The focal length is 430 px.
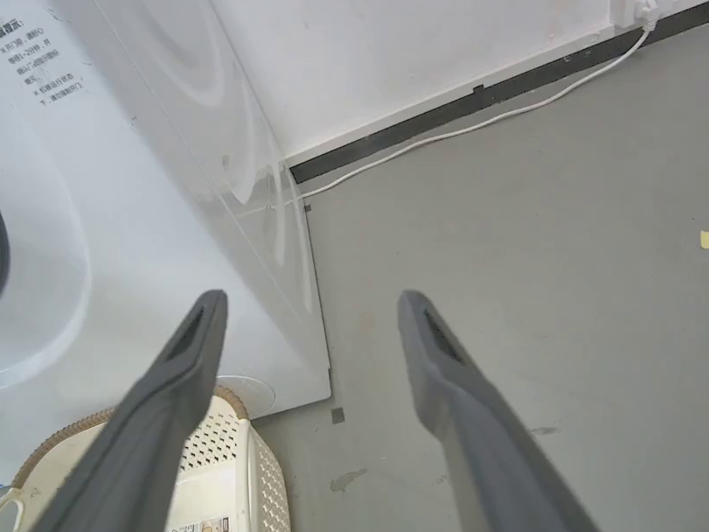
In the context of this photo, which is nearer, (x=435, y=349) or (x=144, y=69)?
(x=435, y=349)

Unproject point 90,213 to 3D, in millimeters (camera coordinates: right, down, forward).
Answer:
(-202, -41, 313)

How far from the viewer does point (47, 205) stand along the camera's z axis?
12.63 inches

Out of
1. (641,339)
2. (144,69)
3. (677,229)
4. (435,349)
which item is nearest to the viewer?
(435,349)

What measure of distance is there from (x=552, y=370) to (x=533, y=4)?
0.63 m

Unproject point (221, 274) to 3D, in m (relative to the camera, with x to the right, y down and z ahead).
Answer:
(-0.118, 0.006, 0.371)

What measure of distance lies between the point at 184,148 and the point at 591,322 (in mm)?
508

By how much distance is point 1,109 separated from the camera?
0.901 ft

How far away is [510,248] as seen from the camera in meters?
0.68

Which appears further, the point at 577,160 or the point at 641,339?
the point at 577,160

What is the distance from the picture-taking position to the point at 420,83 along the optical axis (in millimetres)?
838

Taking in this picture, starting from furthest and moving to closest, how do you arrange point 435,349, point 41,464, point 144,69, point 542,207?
point 542,207 > point 41,464 > point 144,69 > point 435,349

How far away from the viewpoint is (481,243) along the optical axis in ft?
2.29

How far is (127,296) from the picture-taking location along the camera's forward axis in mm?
368

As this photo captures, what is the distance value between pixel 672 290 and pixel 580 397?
0.612 ft

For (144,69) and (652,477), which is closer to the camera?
(144,69)

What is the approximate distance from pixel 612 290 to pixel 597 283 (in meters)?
0.02

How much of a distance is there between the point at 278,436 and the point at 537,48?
2.623 feet

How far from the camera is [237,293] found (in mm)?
389

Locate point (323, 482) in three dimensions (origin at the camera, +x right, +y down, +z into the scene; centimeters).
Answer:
(-3.7, 26.3, 50.1)

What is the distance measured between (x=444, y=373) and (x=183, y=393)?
0.05 m

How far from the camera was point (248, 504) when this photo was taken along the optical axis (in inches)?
13.40

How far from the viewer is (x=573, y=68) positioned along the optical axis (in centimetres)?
88.1
